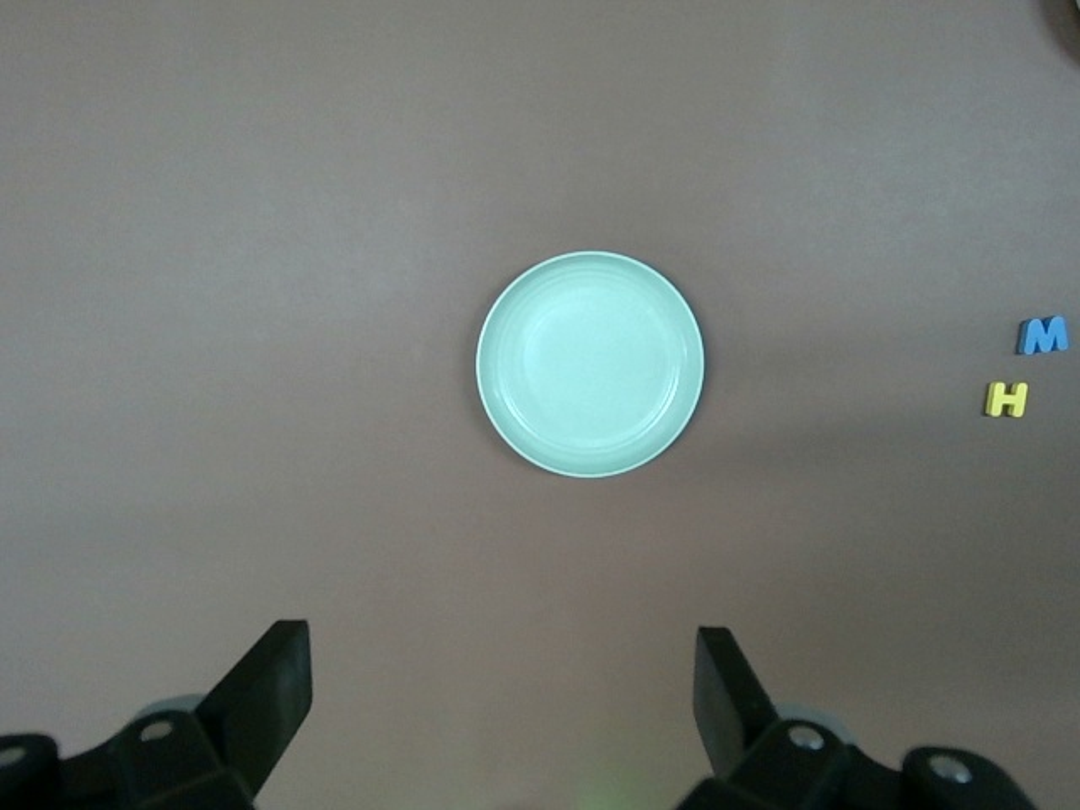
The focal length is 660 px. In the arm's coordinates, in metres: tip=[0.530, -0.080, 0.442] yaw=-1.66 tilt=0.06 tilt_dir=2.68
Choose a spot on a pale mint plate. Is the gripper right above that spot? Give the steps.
Pale mint plate: pixel (591, 355)
Going straight down, the gripper lands at: (544, 411)
Error right in the image ≈ 0.043 m
Error up in the image ≈ 0.051 m
Image right, in the arm's axes = (cos(yaw), sin(yaw)) = (cos(-1.66), sin(-1.66)) = (-0.089, -0.996)
Image up, in the arm's axes = (-sin(yaw), cos(yaw)) = (0.996, -0.089)
Move = error right · image right + error up · image up = 0.043 · (-0.089, -0.996) + 0.051 · (0.996, -0.089) = (0.047, -0.047) m
Target = tip + move = (0.530, -0.080) + (0.047, -0.047) = (0.577, -0.127) m
Distance to move = √(0.047² + (-0.047)²) = 0.066 m
Lined up (within 0.02 m)? 0.066 ≥ 0.02, so no
